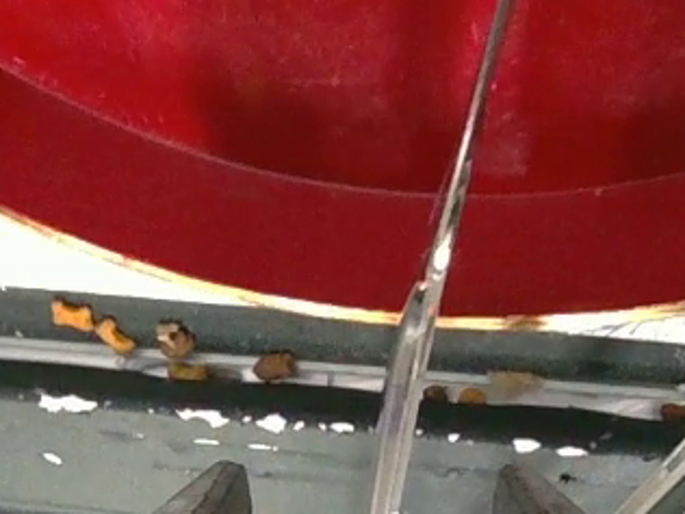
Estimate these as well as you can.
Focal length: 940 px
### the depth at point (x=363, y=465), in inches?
8.5 inches

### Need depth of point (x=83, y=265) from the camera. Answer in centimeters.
19.9 centimeters

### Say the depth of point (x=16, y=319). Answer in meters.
0.238 meters

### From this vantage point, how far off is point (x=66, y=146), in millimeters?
167 millimeters

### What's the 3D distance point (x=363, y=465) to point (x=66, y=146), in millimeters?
98 millimeters

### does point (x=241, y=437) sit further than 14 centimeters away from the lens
yes

